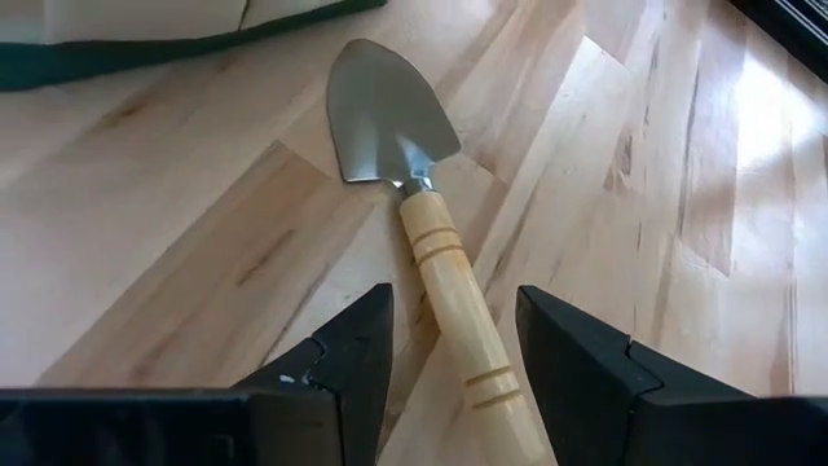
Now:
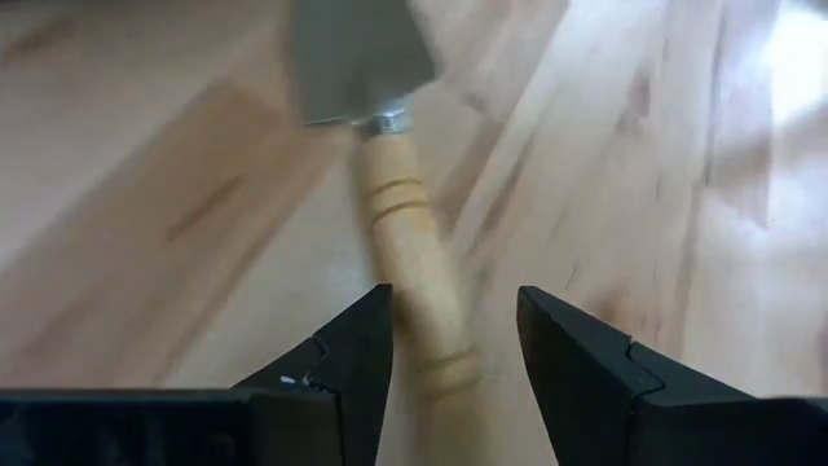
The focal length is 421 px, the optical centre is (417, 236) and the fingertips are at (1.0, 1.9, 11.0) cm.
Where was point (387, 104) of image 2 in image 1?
[422, 169]
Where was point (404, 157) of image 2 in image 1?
[441, 210]
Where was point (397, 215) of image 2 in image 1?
[440, 256]
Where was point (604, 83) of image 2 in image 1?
[594, 145]
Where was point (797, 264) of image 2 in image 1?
[754, 307]
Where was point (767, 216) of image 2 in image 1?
[730, 265]
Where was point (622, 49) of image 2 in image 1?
[609, 116]
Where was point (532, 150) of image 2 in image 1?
[534, 205]
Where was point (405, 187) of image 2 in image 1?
[444, 234]
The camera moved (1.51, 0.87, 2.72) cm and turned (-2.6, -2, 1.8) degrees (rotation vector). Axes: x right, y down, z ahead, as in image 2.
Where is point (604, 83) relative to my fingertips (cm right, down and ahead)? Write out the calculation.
Same point in image 1: (594, 145)
Lens distortion: small
Without the rotation = (594, 145) rotated by (2.6, 2, -1.8) degrees = (610, 117)
Parallax in y = 117 - 83 = 34 px
Pixels from centre = 117 - 236 = -119 px
Depth = (focal length * move down - pixels from centre * move ahead) / parallax = (421 * 0.87 - (-119) * 2.72) / 34 = (366.27 - (-323.68)) / 34 = 689.95 / 34 = 20.3 cm
Right of the camera: about 9.2 cm
Down from the camera: about -7.5 cm
Offset = (right, down, depth) - fingertips = (9.2, -7.5, 20.3) - (1.0, 1.9, 11.0) = (8.2, -9.4, 9.3) cm
Is that point where the fingertips would close? no
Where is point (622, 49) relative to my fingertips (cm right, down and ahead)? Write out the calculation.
Same point in image 1: (609, 116)
Lens distortion: small
Without the rotation = (609, 116) rotated by (2.6, 2, -1.8) degrees = (626, 86)
Parallax in y = 86 - 49 = 37 px
Pixels from centre = 86 - 236 = -150 px
Depth = (focal length * move down - pixels from centre * move ahead) / parallax = (421 * 0.87 - (-150) * 2.72) / 37 = (366.27 - (-408)) / 37 = 774.27 / 37 = 20.9 cm
Right of the camera: about 10.4 cm
Down from the camera: about -9.4 cm
Offset = (right, down, depth) - fingertips = (10.4, -9.4, 20.9) - (1.0, 1.9, 11.0) = (9.4, -11.3, 9.9) cm
Is that point where the fingertips would close? no
